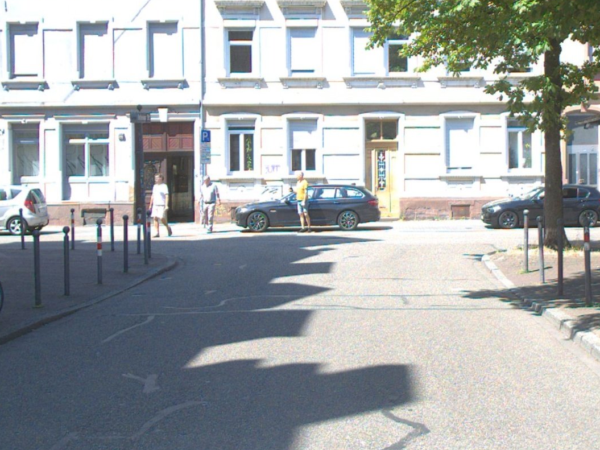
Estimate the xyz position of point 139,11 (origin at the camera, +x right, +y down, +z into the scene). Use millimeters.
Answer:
(-6089, -7756, 35437)

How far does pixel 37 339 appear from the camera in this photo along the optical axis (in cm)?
1042

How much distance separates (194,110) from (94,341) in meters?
26.0

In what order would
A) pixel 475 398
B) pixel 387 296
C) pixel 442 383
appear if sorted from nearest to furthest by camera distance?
pixel 475 398 < pixel 442 383 < pixel 387 296

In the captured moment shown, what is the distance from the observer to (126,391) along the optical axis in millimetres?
7443

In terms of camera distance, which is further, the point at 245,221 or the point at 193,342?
the point at 245,221

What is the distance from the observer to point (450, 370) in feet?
26.0

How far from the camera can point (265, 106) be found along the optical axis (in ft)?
116

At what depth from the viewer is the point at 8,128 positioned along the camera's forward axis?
35986 mm

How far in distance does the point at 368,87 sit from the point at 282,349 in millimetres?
26694

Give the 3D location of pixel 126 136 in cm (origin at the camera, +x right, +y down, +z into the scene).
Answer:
(-655, -321, 3564)

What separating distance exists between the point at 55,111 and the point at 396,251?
19.5m

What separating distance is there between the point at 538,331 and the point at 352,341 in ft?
6.81

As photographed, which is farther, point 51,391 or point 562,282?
point 562,282

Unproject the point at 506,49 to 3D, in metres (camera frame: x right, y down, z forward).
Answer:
(4.50, -3.65, 19.64)

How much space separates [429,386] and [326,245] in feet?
50.4

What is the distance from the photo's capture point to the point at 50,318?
37.9 ft

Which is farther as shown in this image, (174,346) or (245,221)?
(245,221)

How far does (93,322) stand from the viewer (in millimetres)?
11429

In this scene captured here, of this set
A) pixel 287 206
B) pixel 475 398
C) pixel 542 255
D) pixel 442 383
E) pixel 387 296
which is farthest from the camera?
pixel 287 206

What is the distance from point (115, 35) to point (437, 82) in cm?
1236

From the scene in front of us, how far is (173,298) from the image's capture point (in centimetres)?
1358

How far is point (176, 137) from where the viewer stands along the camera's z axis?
117ft
